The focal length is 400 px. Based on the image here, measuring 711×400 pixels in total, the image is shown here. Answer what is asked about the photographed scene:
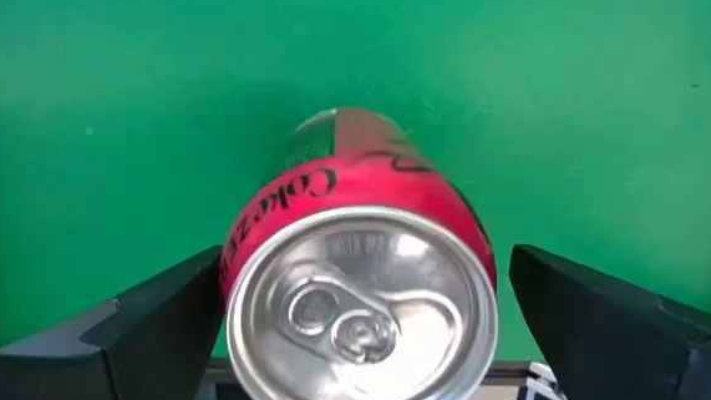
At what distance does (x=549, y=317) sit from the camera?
3.60 inches

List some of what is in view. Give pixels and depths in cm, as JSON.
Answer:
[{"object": "red can", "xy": [357, 300], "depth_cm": 8.1}]

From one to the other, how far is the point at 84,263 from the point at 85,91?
0.312 feet

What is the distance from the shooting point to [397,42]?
7.30 inches

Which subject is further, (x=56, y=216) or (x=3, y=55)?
(x=56, y=216)

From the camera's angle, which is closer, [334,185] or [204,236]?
[334,185]

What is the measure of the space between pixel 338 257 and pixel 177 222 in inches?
6.38

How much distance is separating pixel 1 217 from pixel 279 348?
8.37 inches

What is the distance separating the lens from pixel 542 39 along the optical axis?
186 millimetres

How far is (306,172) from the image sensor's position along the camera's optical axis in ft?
0.283

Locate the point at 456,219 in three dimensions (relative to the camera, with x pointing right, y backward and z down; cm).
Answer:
(2.0, -8.1, 0.4)

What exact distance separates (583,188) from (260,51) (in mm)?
175

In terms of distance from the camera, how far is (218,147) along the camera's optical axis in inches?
7.86

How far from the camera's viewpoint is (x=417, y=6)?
0.180 m

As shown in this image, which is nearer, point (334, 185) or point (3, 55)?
point (334, 185)

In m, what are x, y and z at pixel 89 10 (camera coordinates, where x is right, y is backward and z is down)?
(-0.119, -0.175, -0.085)

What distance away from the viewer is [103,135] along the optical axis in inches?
7.68

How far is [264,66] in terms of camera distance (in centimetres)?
18.7
